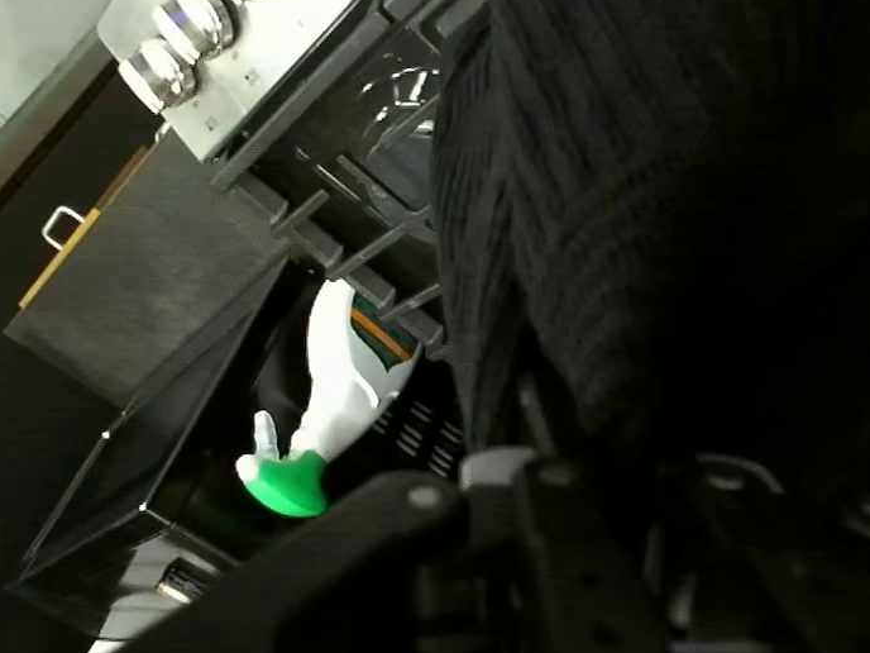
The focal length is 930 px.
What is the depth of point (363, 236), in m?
0.750
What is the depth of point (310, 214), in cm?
72.2
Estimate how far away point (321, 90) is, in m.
0.611
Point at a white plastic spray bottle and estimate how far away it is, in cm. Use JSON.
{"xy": [363, 351], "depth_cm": 81.8}
